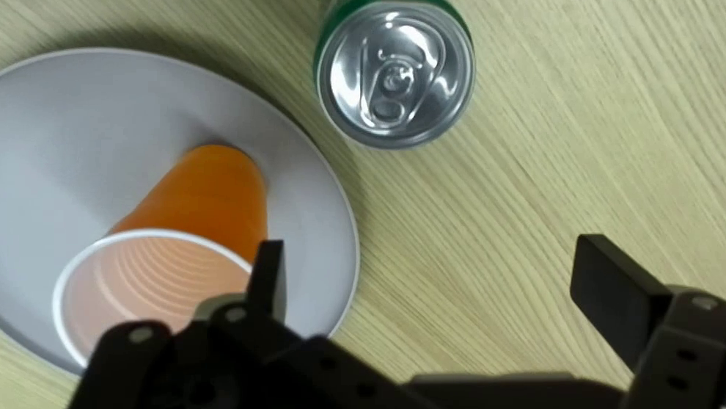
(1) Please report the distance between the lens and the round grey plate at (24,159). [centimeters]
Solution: 30 cm, roughly.
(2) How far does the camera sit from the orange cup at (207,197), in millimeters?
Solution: Somewhere near 231 mm.
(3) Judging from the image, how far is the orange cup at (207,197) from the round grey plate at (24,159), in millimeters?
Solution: Best guess: 153 mm.
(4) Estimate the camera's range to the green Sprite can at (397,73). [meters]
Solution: Around 0.18 m.
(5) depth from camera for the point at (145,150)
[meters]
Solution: Its depth is about 0.30 m.
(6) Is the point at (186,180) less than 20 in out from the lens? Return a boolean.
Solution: true
